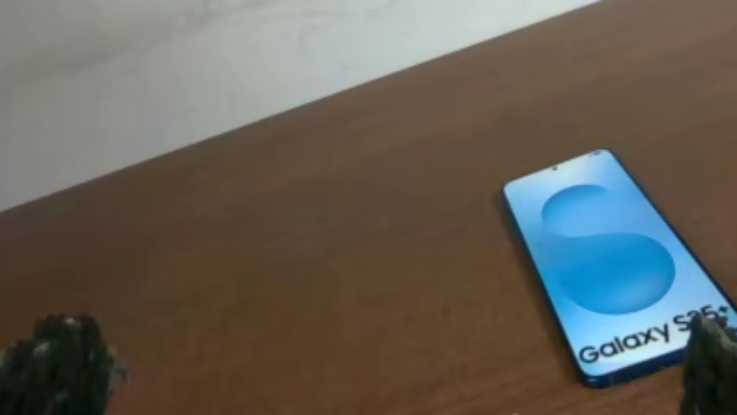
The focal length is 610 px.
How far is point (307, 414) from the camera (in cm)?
30.6
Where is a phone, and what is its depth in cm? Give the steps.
Position in the image: (627, 283)
Endpoints: (547, 292), (678, 236)
Span in pixels = √((678 − 547)² + (292 − 236)²) = 142 px
Physical span ≈ 7.4 cm
Distance from the camera = focal length × physical span / span in pixels = 610 × 7.4 / 142 = 31.8 cm
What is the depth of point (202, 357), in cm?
36.6
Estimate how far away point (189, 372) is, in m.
0.359
